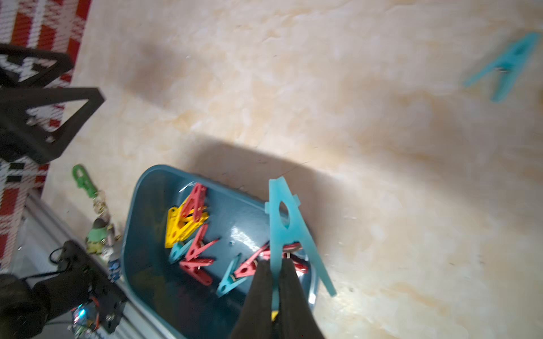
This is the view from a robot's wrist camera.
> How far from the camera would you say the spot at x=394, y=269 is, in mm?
197mm
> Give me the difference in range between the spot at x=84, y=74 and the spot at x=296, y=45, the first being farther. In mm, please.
171mm
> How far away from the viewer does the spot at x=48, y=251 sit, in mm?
430mm
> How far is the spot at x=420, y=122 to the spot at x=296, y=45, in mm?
169mm
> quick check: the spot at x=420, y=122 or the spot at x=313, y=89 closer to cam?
The spot at x=420, y=122
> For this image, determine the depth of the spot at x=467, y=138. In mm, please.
181mm
